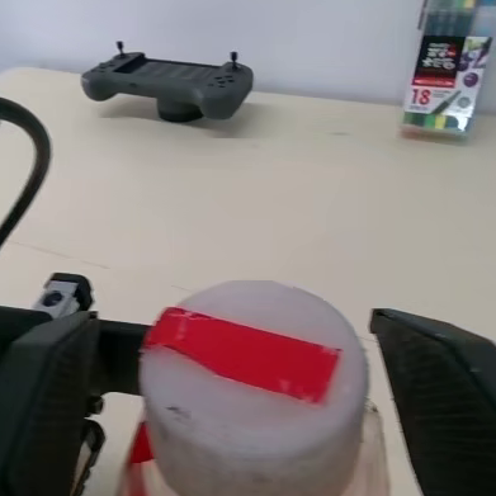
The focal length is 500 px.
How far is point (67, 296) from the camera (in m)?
0.149
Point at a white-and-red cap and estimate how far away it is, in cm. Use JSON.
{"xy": [253, 383], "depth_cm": 9.0}
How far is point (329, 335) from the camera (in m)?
0.097
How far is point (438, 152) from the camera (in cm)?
51.6
